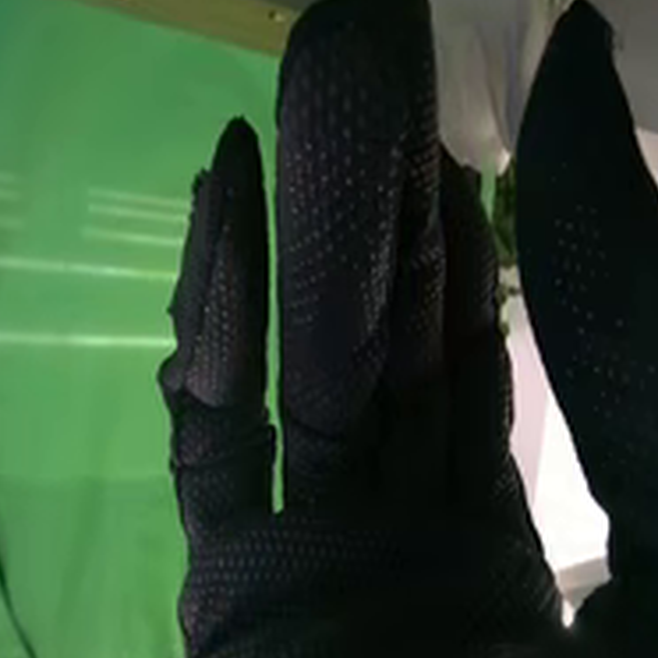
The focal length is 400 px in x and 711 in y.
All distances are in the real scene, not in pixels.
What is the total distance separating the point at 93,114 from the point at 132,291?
274 mm

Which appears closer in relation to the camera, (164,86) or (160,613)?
(164,86)

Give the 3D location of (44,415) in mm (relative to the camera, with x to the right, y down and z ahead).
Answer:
(-762, 130, 1114)

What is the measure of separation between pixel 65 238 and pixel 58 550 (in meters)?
0.504

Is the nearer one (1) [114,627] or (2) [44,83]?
(2) [44,83]

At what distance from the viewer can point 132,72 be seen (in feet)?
3.440

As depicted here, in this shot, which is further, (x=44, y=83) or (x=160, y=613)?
(x=160, y=613)

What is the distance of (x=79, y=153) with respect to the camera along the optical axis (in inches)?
41.00

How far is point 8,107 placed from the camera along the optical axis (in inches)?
38.60

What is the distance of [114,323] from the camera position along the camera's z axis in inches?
44.62

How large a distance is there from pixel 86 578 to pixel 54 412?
302mm

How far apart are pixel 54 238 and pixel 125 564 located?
0.573 meters

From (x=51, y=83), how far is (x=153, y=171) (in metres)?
0.250

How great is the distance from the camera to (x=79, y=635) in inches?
48.67

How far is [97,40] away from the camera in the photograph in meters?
1.014

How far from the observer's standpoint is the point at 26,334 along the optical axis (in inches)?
42.11

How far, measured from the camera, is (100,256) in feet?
3.593

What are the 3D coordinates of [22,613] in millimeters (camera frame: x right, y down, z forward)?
(-854, 447, 1178)

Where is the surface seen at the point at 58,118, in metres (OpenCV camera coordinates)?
(-0.672, -0.296, 1.014)

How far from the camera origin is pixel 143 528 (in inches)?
49.43

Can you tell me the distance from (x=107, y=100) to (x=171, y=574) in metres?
0.821
